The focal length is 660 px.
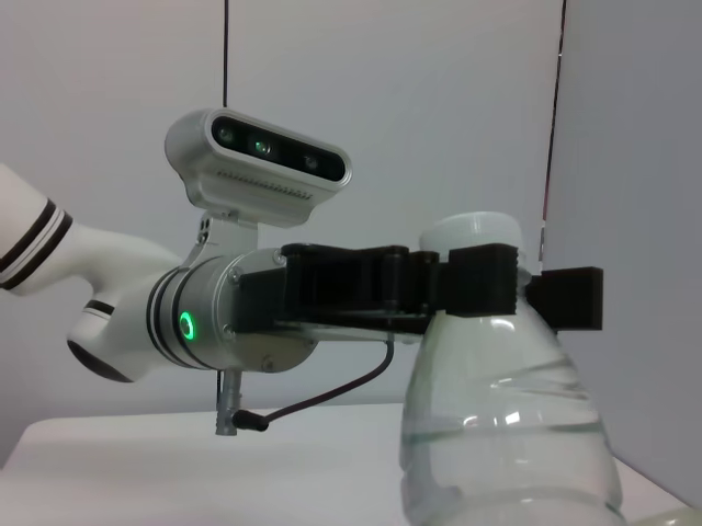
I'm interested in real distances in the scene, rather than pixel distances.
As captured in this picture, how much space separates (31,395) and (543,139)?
666 mm

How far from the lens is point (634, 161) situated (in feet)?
2.232

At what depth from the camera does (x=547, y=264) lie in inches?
33.14

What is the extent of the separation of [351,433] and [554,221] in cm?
36.0

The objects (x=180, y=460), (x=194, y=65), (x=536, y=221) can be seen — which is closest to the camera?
(x=180, y=460)

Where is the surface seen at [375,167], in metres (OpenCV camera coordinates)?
(0.020, -0.116, 0.788)

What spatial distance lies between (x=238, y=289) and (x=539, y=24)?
65.7cm

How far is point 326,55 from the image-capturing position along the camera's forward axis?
2.473 ft

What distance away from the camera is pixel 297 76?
0.750m

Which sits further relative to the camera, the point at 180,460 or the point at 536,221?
the point at 536,221

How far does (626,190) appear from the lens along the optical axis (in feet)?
2.271

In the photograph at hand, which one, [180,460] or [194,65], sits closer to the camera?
[180,460]

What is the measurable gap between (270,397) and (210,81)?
0.371 meters

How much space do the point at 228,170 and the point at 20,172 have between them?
18.96 inches

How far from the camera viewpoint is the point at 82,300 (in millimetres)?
733

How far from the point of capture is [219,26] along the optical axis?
28.40 inches

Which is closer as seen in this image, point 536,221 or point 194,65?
point 194,65

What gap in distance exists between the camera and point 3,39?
672 millimetres

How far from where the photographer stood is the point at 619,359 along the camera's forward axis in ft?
2.317

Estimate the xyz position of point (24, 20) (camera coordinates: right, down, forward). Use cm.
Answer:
(-33.6, -24.6, 67.3)

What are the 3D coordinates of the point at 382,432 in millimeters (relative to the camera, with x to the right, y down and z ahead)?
(26, 184, 729)

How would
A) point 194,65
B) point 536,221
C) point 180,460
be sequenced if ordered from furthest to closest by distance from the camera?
point 536,221 > point 194,65 > point 180,460

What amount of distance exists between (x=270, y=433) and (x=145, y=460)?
0.435 feet
